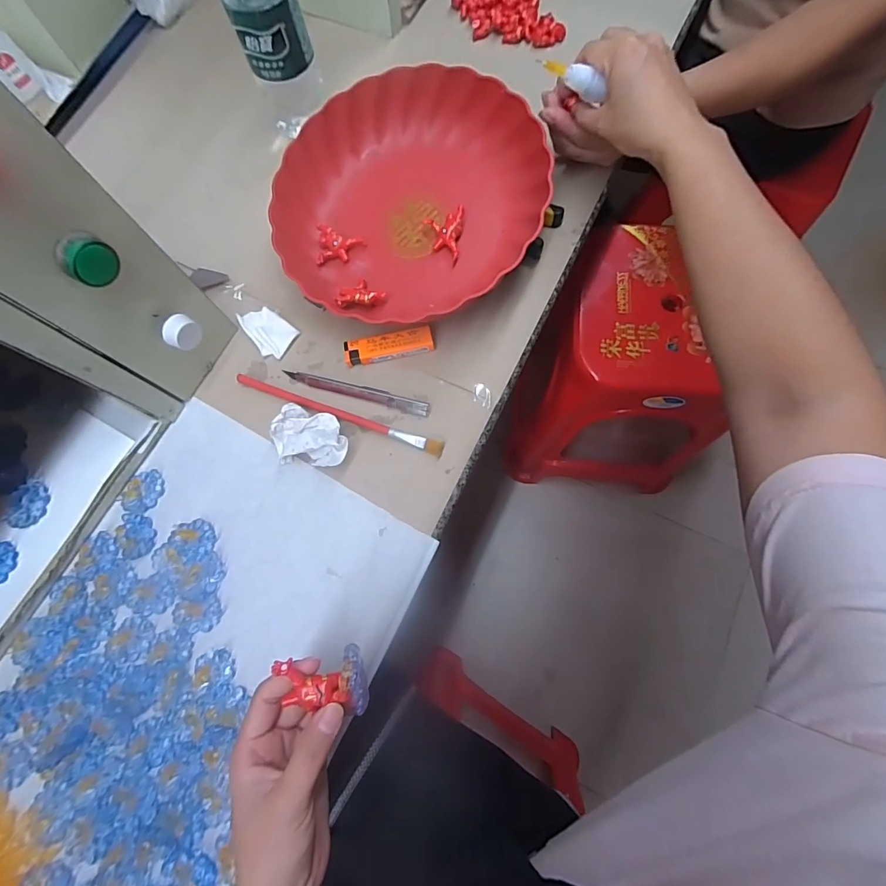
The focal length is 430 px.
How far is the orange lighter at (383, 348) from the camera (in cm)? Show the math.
Edge pixels: (344, 355), (433, 336)
True size across the line of sight ≈ 8.2 cm
Size in the image = √((433 − 344)² + (355 − 336)²) = 91 px
Depth = focal length × true size / size in the image = 430 × 8.2 / 91 = 38.7 cm
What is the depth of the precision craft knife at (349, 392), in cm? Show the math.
Edge pixels: (283, 371), (430, 412)
True size across the line of sight ≈ 13.6 cm
Size in the image = √((430 − 283)² + (412 − 371)²) = 153 px
Depth = focal length × true size / size in the image = 430 × 13.6 / 153 = 38.2 cm
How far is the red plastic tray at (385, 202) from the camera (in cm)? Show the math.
Edge pixels: (271, 189), (553, 189)
True size across the line of sight ≈ 25.8 cm
Size in the image = 553 − 271 = 282 px
Depth = focal length × true size / size in the image = 430 × 25.8 / 282 = 39.3 cm
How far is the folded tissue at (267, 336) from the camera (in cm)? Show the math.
Edge pixels: (236, 315), (286, 352)
True size across the line of sight ≈ 5.8 cm
Size in the image = √((286 − 236)² + (352 − 315)²) = 62 px
Depth = focal length × true size / size in the image = 430 × 5.8 / 62 = 40.2 cm
